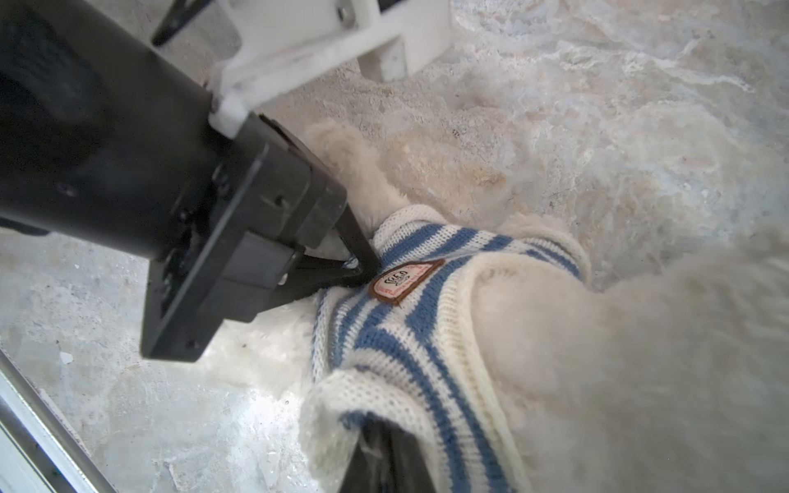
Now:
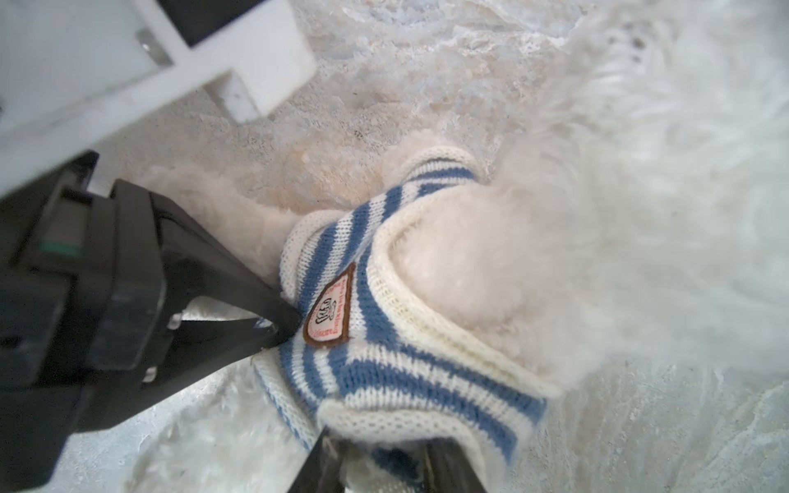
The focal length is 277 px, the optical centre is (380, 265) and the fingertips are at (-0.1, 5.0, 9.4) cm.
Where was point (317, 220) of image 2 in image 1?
[424, 212]
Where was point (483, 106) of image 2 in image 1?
[577, 119]
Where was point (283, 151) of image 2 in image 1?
[388, 141]
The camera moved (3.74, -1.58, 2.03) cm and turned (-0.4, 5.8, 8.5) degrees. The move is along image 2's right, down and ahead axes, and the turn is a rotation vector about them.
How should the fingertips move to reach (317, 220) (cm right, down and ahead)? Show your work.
In image 1: (424, 212)
Lens distortion: small
Corrected for the turn = (424, 212) rotated by (0.4, -5.8, -8.5) degrees = (387, 207)
Disparity in x = 387 - 317 = 70 px
Pixels from centre = 387 - 380 = 7 px
Depth = (focal length * move right - pixels from centre * move ahead) / disparity = (277 * 3.74 - 7 * 2.03) / 70 = (1035.98 - 14.21) / 70 = 1021.77 / 70 = 14.6 cm
Right of the camera: about -3.4 cm
Down from the camera: about -2.2 cm
Offset = (right, down, depth) - fingertips = (-3.4, -2.2, 14.6) - (-0.1, 5.0, 9.4) = (-3.3, -7.2, 5.2) cm
Between the fingers? no
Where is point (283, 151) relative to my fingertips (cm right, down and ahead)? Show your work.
In image 1: (388, 141)
Lens distortion: small
Corrected for the turn = (388, 141) rotated by (0.4, -5.8, -8.5) degrees = (341, 140)
Disparity in x = 341 - 283 = 58 px
Pixels from centre = 341 - 380 = -39 px
Depth = (focal length * move right - pixels from centre * move ahead) / disparity = (277 * 3.74 - (-39) * 2.03) / 58 = (1035.98 - (-79.17)) / 58 = 1115.15 / 58 = 19.2 cm
Right of the camera: about -6.8 cm
Down from the camera: about -7.4 cm
Offset = (right, down, depth) - fingertips = (-6.8, -7.4, 19.2) - (-0.1, 5.0, 9.4) = (-6.7, -12.4, 9.8) cm
Between the fingers? no
